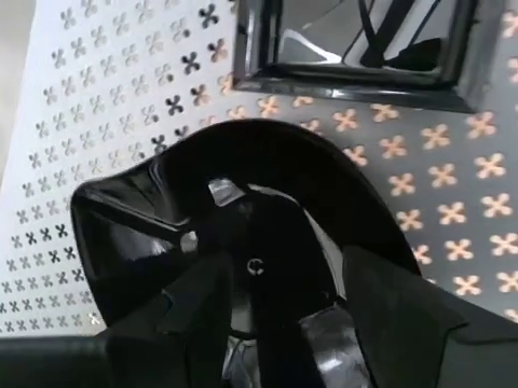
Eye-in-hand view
Check which is nearer my gripper tips — the glossy black leaf-like mini plate at (271, 156) or the square black plate at (357, 49).
1: the square black plate
2: the glossy black leaf-like mini plate
2
